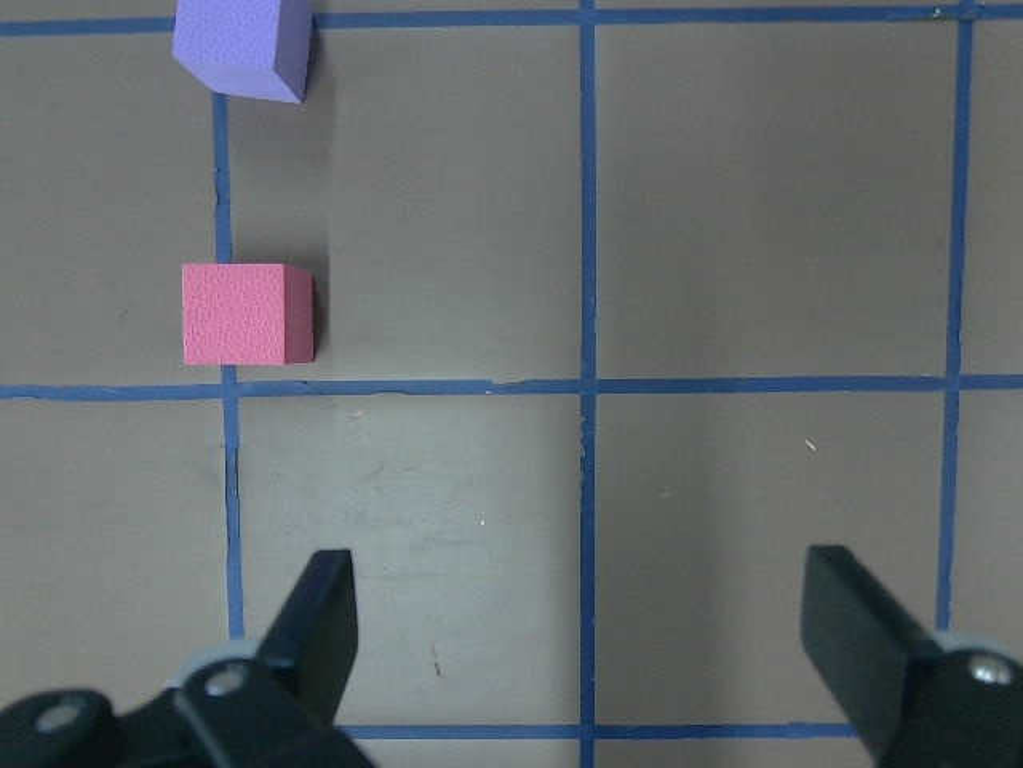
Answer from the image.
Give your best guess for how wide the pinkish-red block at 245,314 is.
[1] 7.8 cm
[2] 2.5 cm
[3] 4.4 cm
1
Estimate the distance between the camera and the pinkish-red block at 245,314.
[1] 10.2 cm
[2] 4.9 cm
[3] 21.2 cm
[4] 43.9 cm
4
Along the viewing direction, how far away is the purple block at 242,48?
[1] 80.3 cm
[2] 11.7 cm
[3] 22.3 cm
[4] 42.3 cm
4
